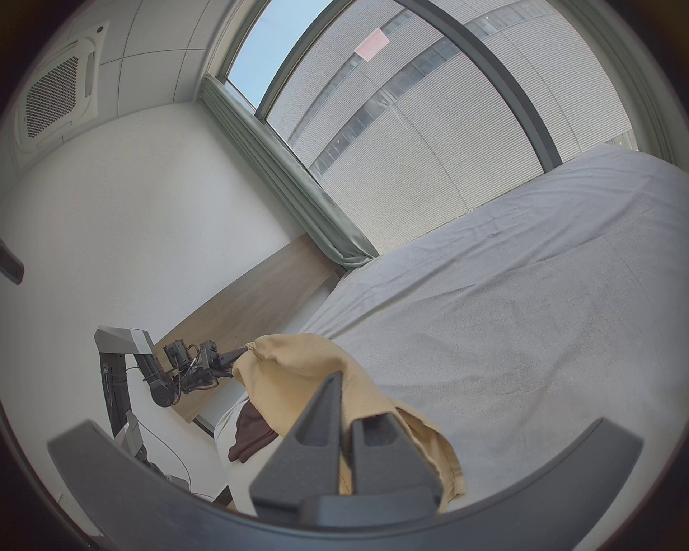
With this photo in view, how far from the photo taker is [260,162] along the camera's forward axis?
129.9 centimetres

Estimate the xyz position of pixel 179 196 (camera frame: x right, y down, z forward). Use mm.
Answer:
(-1157, -555, 972)

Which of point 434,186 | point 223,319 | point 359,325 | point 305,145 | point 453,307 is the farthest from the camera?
point 305,145

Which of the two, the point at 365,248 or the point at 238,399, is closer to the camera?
the point at 238,399

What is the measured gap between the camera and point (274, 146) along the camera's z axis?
3.945ft

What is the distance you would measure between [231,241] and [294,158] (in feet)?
2.777

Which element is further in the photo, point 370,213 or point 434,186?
point 370,213

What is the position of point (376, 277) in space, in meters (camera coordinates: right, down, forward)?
(0.180, 0.005, 1.016)

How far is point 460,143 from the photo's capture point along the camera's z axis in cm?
83.1

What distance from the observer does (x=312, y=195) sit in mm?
1298

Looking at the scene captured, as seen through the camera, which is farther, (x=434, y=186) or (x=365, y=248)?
(x=365, y=248)

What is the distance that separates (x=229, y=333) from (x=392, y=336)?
34.10 inches

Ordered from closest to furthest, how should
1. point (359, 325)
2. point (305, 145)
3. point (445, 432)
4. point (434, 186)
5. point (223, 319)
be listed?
point (445, 432), point (359, 325), point (223, 319), point (434, 186), point (305, 145)

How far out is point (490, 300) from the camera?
35.4 centimetres

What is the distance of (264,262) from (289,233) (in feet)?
1.270

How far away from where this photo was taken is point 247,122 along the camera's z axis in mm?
1143

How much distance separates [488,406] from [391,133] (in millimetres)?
1350

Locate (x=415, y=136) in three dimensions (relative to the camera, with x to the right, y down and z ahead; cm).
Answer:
(43.5, -85.1, 93.1)

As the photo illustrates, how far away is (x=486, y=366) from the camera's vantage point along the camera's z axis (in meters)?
0.247

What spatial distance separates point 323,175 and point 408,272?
3.415 ft

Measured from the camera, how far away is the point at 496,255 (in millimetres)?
451

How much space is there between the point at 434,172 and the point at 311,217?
91.4 cm

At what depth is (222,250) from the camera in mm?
1084
